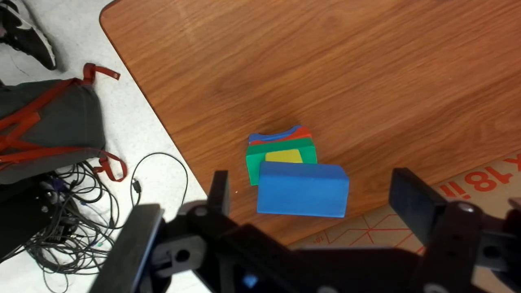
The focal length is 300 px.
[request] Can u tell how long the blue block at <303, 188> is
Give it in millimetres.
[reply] Roughly 59 mm at its longest.
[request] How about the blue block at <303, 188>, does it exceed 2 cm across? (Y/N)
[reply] Y.
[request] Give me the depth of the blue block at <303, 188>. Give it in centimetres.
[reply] About 20.0 cm from the camera.
